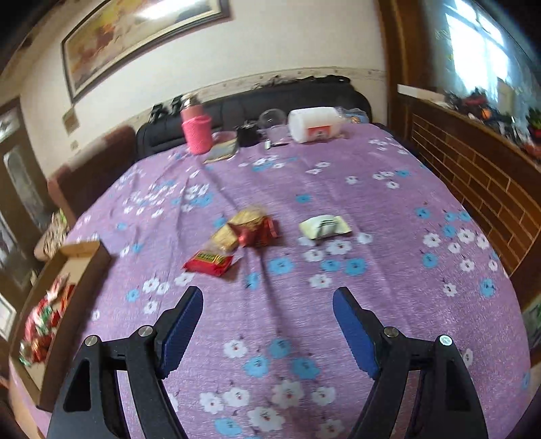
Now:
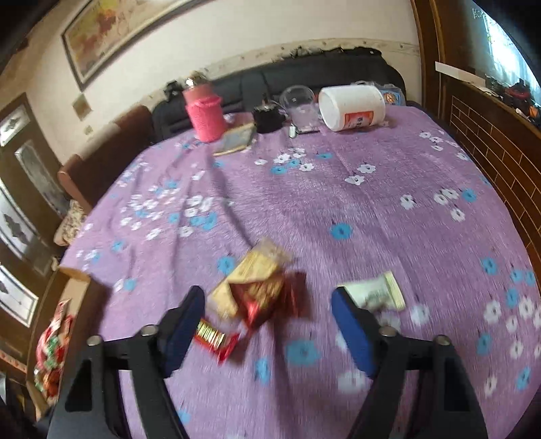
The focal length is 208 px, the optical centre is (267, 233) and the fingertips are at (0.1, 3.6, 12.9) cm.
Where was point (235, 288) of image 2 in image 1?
[231, 227]
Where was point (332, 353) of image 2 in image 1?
[303, 265]
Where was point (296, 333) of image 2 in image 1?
[274, 254]
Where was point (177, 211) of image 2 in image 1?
[178, 197]
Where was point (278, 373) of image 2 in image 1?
[265, 282]
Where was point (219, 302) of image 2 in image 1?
[217, 241]
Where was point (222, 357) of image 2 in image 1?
[220, 274]
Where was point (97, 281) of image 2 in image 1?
[105, 246]
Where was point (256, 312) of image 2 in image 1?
[246, 241]
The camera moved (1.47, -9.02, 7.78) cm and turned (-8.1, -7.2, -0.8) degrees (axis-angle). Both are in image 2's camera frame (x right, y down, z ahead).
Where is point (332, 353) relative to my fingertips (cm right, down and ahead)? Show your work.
Match in image 1: (303, 265)
Lens distortion: too large to triangulate
Depth: about 13.6 cm
Right of the camera: about 5.0 cm
Down from the camera: about 9.3 cm
Offset = (right, down, depth) - fingertips = (5.0, 9.3, 13.6) - (0.1, 3.6, 12.9) = (4.9, 5.7, 0.7) cm
Would the fingertips close on that exact spot? no
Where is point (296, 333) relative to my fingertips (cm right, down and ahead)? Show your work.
Match in image 1: (274, 254)
Lens distortion: too large to triangulate
Depth: about 15.5 cm
Right of the camera: about 2.3 cm
Down from the camera: about 8.2 cm
Offset = (right, down, depth) - fingertips = (2.3, 8.2, 15.5) - (0.1, 3.6, 12.9) = (2.2, 4.6, 2.6) cm
Would the fingertips close on that exact spot? no
